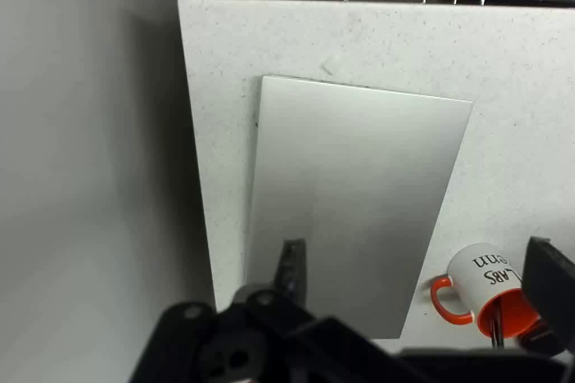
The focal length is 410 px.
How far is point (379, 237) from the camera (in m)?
0.528
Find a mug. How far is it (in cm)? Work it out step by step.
Pixel: (483, 278)
Opposite edges: (450, 322), (517, 272)
Apparent size = sqrt((517 - 450)^2 + (322 - 272)^2) = 84 px
Actual size: about 10.6 cm
Distance = focal length * actual size / apparent size = 410 * 10.6 / 84 = 51.7 cm
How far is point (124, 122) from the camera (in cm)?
42.7
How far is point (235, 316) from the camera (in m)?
0.115
